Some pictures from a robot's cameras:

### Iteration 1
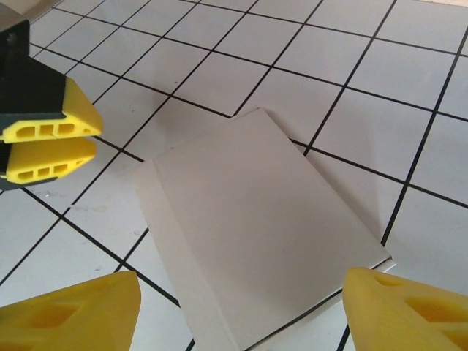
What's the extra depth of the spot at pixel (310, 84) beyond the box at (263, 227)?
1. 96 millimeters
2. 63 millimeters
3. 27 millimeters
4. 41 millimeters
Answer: 1. 96 millimeters
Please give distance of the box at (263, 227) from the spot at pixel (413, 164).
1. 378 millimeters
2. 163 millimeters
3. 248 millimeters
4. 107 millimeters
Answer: 2. 163 millimeters

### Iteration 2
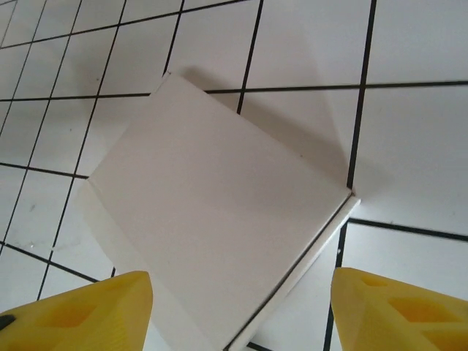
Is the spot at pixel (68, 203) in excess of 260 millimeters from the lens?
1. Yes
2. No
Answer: 1. Yes
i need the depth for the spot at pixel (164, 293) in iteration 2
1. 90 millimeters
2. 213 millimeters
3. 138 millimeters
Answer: 2. 213 millimeters
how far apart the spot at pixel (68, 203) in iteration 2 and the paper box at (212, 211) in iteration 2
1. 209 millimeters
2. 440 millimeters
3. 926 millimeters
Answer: 1. 209 millimeters
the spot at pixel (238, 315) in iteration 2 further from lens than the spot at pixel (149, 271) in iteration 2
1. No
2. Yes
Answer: 1. No
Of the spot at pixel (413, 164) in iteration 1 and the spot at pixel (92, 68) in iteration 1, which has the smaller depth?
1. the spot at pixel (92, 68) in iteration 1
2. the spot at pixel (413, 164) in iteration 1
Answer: 2. the spot at pixel (413, 164) in iteration 1
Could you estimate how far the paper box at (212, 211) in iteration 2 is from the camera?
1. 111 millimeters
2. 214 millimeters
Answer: 2. 214 millimeters
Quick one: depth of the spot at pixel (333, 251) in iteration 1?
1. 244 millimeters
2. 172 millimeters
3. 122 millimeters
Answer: 1. 244 millimeters
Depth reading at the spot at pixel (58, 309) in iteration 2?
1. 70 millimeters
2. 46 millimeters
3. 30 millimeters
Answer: 1. 70 millimeters
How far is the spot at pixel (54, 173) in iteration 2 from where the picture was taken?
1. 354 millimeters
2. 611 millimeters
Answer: 1. 354 millimeters
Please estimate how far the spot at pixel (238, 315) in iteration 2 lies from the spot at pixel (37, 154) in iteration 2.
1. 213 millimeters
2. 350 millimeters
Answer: 2. 350 millimeters
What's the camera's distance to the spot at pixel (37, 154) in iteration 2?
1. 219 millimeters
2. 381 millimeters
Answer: 2. 381 millimeters
